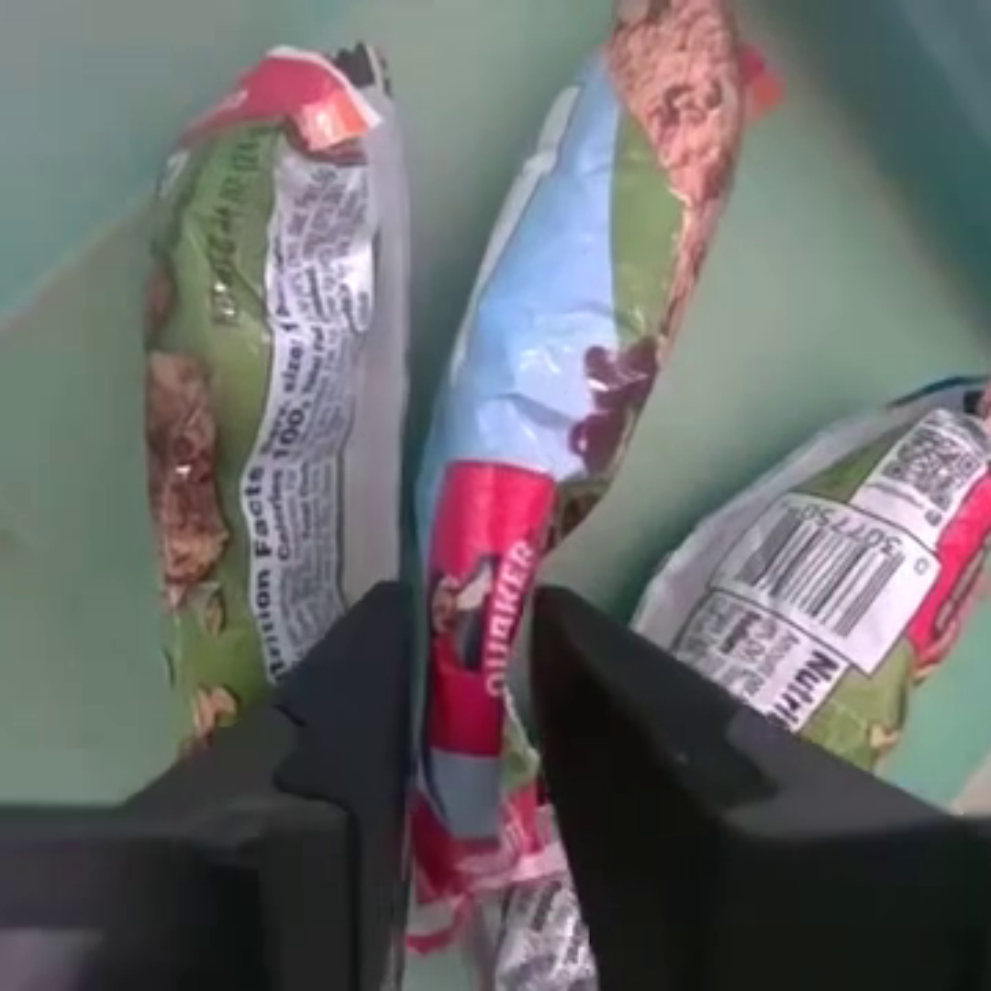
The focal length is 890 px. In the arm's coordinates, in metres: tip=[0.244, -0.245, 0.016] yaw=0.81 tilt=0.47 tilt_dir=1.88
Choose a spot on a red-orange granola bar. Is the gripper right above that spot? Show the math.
Red-orange granola bar: at (535, 524)
Going straight down, the gripper lands at: (472, 645)
Offset right in the picture ≈ 0.001 m
Offset up in the picture ≈ 0.015 m
Picture right, in the arm's axes = (cos(yaw), sin(yaw)) = (cos(0.81), sin(0.81)) = (0.689, 0.724)
Picture up, in the arm's axes = (-sin(yaw), cos(yaw)) = (-0.724, 0.689)
Move = offset right × picture right + offset up × picture up = 0.001 × (0.689, 0.724) + 0.015 × (-0.724, 0.689) = (-0.010, 0.011) m
Target = tip + move = (0.244, -0.245) + (-0.010, 0.011) = (0.234, -0.234) m
Length of the move = √((-0.010)² + 0.011²) = 0.015 m
Lined up (within 0.02 m)? 0.015 < 0.02, so yes
